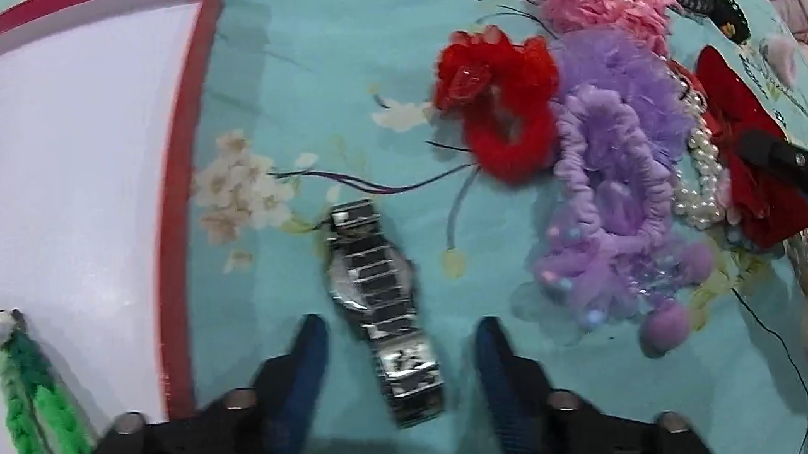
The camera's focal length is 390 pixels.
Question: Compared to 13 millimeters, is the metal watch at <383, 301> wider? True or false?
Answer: true

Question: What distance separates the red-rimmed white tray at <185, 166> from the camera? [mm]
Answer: 117 millimeters

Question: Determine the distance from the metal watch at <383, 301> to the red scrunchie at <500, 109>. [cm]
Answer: 8.1 centimeters

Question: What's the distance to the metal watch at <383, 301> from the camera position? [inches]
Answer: 4.6 inches

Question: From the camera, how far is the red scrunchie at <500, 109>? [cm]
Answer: 13.7 centimeters

